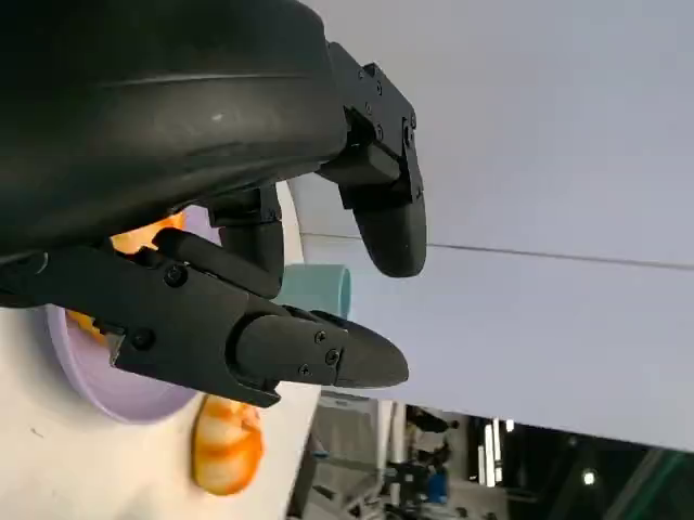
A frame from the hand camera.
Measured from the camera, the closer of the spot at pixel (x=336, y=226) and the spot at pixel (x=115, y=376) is the spot at pixel (x=115, y=376).
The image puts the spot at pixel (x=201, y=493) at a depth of thirty-eight centimetres.
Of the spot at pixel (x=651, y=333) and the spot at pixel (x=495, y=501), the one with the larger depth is the spot at pixel (x=495, y=501).
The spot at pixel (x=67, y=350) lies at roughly twenty centimetres from the camera.
